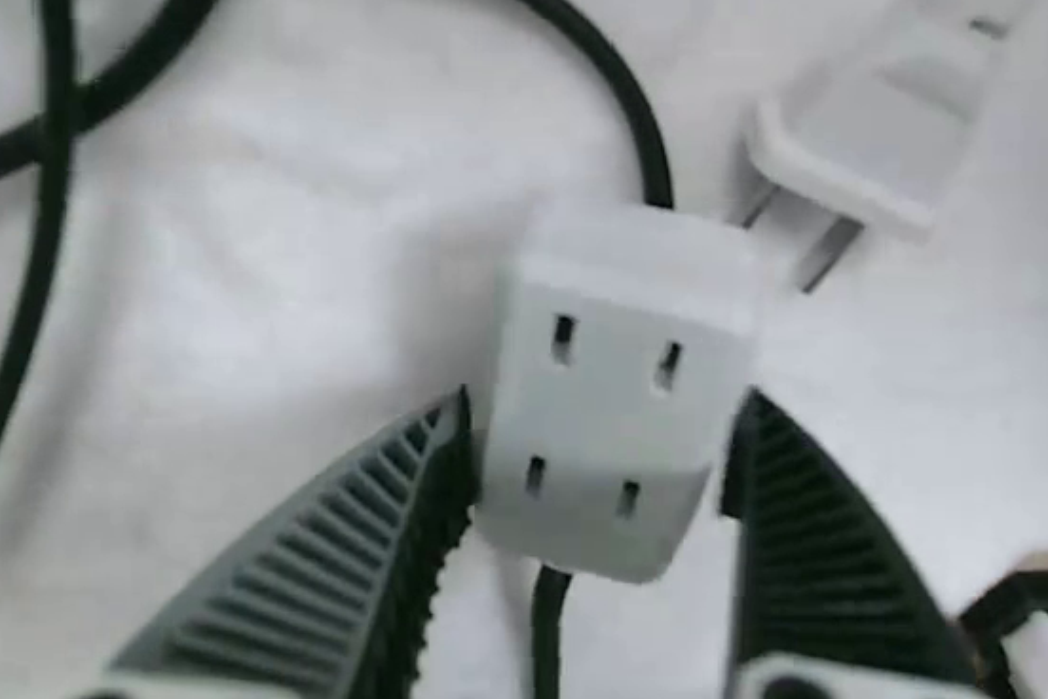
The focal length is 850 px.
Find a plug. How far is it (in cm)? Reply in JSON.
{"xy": [631, 304], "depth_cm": 9.5}
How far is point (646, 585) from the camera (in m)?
0.152
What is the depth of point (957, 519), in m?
0.151
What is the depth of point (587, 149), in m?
0.111
